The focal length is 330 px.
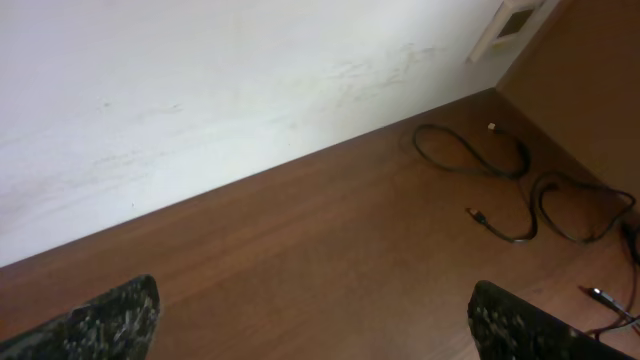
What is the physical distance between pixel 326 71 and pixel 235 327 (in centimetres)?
38.4

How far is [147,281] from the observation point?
0.09 metres

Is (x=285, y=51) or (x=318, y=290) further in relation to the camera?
(x=318, y=290)

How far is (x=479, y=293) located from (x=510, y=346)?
16 mm

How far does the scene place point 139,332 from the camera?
85 mm

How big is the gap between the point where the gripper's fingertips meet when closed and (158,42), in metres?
0.32

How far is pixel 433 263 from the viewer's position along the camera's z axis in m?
0.55

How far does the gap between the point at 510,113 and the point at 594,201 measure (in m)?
0.28

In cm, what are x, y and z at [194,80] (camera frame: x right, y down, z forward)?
(-14.4, -11.4, 36.8)

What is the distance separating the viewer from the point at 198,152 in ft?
1.53

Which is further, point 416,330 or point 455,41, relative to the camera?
point 455,41

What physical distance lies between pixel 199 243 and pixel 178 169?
119 mm

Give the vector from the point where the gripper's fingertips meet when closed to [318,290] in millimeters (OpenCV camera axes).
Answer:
(-2, 133, 399)

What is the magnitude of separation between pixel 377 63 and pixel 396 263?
0.33 meters

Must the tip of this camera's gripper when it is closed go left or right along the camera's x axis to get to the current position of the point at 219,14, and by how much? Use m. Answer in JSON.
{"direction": "left", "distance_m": 0.100}

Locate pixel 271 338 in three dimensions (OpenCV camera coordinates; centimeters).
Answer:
(-6.8, 21.7, 44.5)

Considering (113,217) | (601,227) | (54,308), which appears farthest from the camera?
(601,227)

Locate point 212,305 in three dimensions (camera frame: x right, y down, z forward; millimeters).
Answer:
(-152, 176, 455)

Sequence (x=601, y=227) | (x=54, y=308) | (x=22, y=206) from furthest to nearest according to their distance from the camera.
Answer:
1. (x=601, y=227)
2. (x=54, y=308)
3. (x=22, y=206)

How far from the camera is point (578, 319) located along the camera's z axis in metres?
0.54

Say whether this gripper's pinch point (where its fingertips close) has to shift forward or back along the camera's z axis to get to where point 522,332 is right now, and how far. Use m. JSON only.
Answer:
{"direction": "back", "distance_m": 0.022}

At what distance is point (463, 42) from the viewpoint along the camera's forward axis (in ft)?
2.03

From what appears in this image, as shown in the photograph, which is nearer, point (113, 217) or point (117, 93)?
point (117, 93)

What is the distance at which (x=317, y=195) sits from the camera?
59.1cm

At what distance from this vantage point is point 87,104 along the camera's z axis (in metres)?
0.32

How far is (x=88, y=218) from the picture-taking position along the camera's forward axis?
17.78 inches

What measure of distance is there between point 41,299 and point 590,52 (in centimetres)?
107.9
